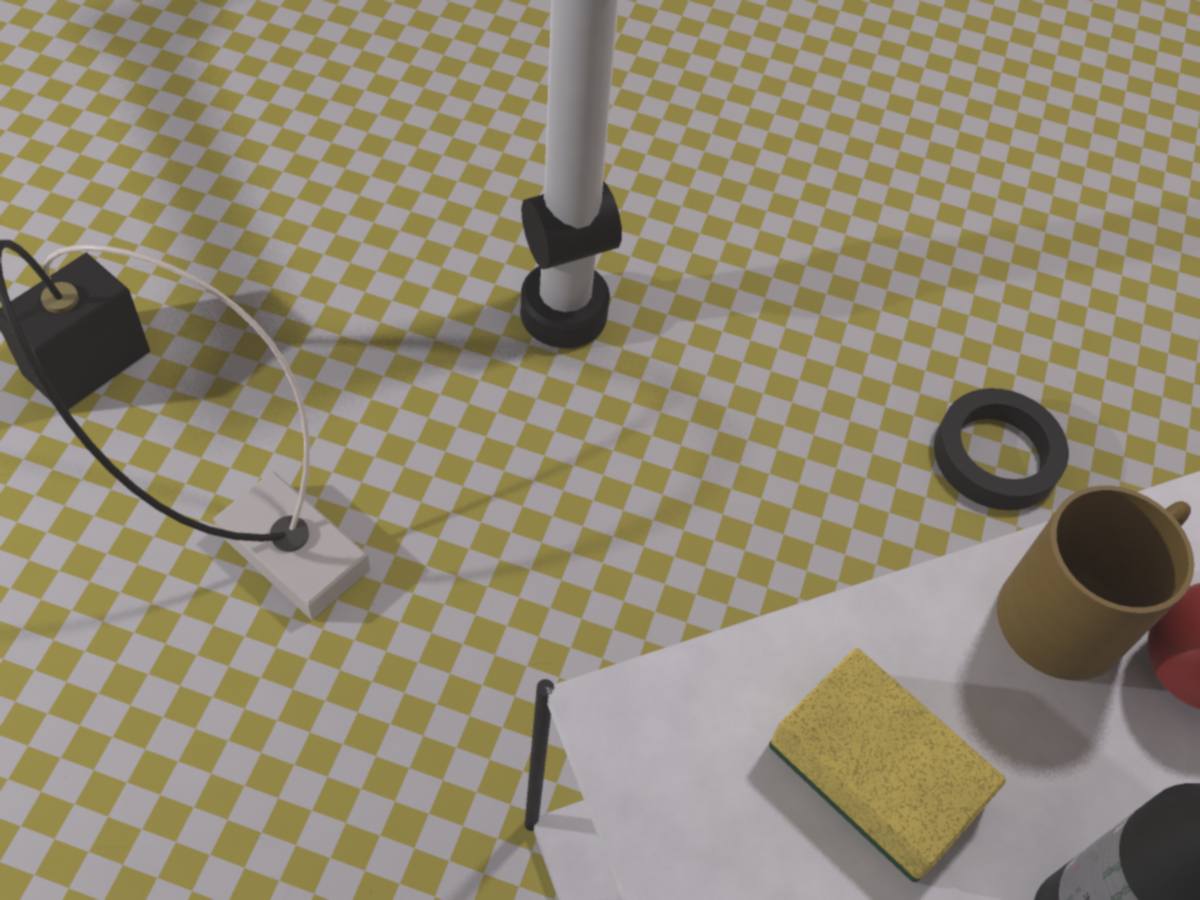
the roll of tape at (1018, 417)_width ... 4.2 inches
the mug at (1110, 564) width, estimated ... 2.9 inches
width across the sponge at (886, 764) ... 2.9 inches
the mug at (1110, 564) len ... 4.6 inches
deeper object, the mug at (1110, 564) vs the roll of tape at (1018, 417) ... The roll of tape
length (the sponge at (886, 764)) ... 4.1 inches
